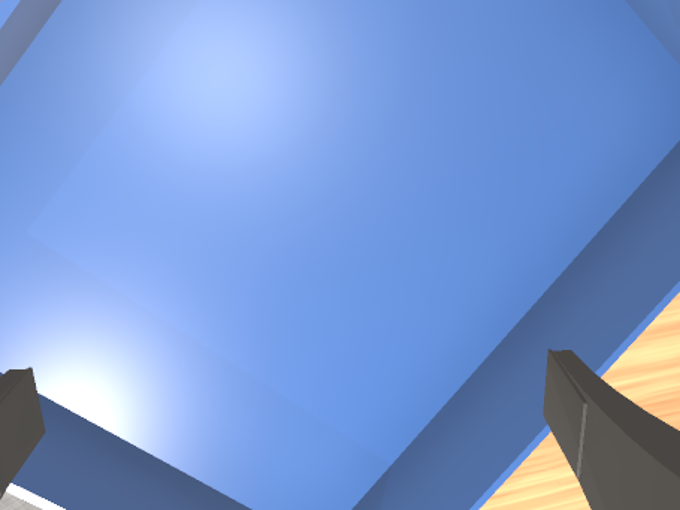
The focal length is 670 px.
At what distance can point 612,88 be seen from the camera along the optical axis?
12.82 inches

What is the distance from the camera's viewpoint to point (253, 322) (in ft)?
1.06

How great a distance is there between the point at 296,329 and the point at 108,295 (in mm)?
90

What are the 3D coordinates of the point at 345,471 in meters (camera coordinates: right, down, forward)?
(0.003, 0.117, 0.363)

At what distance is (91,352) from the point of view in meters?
0.31

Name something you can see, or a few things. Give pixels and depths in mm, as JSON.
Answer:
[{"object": "bin", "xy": [313, 211], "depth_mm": 312}]

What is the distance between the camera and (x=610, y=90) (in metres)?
0.33

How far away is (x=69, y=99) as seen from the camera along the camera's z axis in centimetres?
27.5

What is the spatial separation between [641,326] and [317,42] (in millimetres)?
186

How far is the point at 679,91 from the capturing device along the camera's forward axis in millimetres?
334

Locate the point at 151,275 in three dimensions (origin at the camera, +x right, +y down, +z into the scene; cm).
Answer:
(-8.6, 1.0, 30.5)

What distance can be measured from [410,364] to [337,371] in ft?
0.13

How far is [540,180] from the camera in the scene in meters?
0.33

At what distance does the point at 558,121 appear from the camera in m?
0.33

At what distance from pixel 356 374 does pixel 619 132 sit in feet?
0.58
